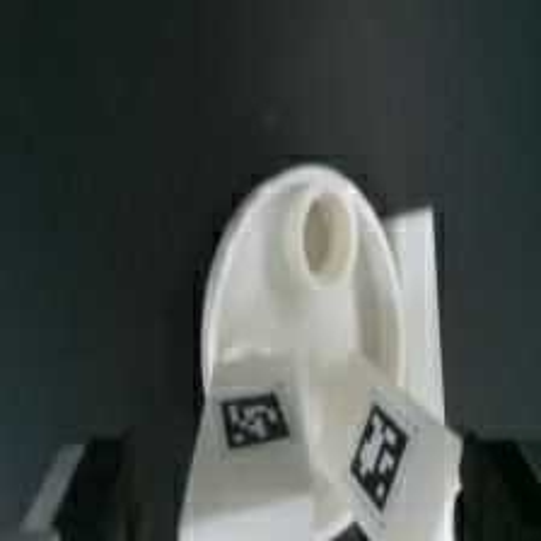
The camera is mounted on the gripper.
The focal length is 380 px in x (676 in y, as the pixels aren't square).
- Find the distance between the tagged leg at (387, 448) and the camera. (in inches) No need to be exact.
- I'd estimate 6 inches.
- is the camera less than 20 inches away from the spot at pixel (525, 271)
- yes
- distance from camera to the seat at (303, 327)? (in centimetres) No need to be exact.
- Roughly 21 centimetres.
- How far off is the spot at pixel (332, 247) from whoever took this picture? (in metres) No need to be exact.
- 0.20 metres from the camera.
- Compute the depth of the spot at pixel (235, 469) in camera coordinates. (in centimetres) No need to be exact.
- 11 centimetres.
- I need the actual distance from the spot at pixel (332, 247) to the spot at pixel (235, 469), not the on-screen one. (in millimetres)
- 112 millimetres or so.
